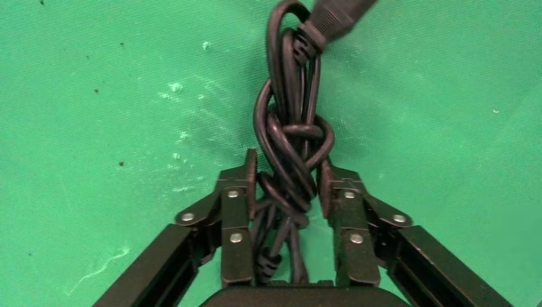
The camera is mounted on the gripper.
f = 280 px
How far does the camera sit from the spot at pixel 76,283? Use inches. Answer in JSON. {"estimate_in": 8}
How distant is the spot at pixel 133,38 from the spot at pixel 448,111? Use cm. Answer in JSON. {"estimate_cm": 20}
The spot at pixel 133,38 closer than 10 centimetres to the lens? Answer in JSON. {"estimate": false}
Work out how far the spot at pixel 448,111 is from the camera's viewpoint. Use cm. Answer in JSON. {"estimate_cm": 18}
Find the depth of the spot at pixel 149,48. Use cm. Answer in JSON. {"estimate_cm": 16}
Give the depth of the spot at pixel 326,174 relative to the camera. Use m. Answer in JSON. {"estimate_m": 0.14}
